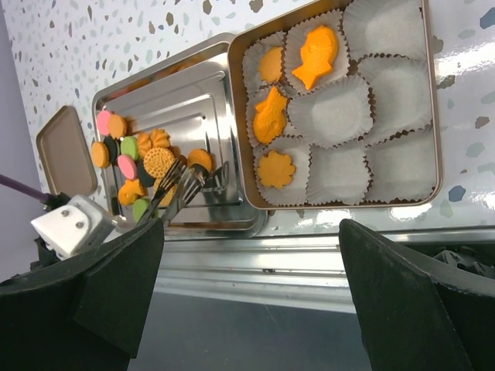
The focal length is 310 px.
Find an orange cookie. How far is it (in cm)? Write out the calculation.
Pixel: (158, 158)
Edges: (148, 173), (166, 149)
Span in pixels = sqrt((166 - 148)^2 + (173 - 149)^2) = 30 px
True span ≈ 4.6 cm
Depth = focal length * true span / span in pixels = 310 * 4.6 / 30 = 47.5 cm
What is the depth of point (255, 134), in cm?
34.5
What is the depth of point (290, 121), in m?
0.318
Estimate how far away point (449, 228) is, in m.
0.276
